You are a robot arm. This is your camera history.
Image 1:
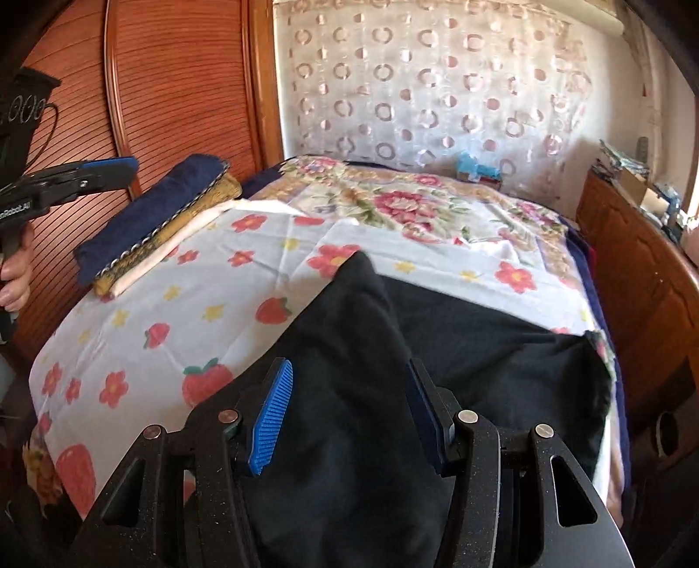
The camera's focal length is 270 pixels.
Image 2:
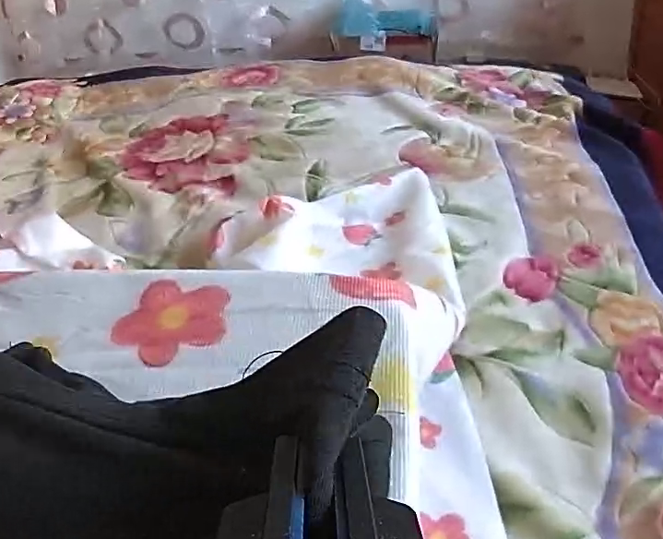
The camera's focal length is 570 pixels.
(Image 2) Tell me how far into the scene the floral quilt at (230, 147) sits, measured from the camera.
1003 mm

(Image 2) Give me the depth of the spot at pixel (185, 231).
812 mm

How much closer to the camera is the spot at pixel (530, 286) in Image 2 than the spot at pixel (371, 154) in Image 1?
1120 mm

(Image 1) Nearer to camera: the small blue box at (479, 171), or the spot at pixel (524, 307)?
The spot at pixel (524, 307)

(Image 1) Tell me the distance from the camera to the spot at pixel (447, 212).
944 mm

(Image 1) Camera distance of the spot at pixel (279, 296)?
275 mm

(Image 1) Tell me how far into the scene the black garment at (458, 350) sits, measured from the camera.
205 mm

